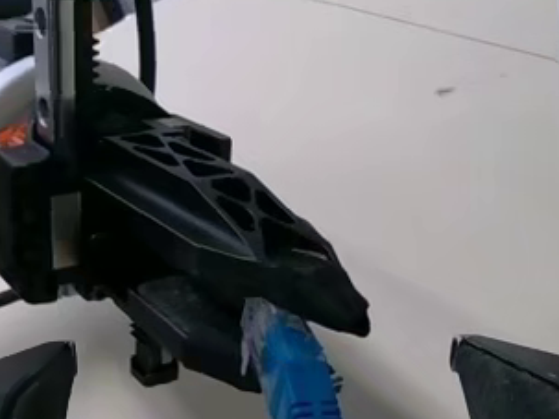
### Is point (x=489, y=96) nearer the camera than point (x=43, y=283), or is it the reverse?
Point (x=43, y=283).

### Is point (x=277, y=325) or is point (x=67, y=287) the farther one from the camera?
Point (x=67, y=287).

### From this vantage point, how far off is point (x=52, y=98)? Give it in centimetres. Round it.
Roughly 17 cm.

### Is point (x=190, y=320) more distant from the camera than 8 cm? Answer yes or no.
Yes.

### Compute the depth of point (x=115, y=157) in camera coordinates. Give it in centimetres. Round it.
Roughly 17 cm.

### Compute the norm of the vector from point (x=67, y=287) to point (x=43, y=283). Give it in centimetres. Round it.
Roughly 1 cm.

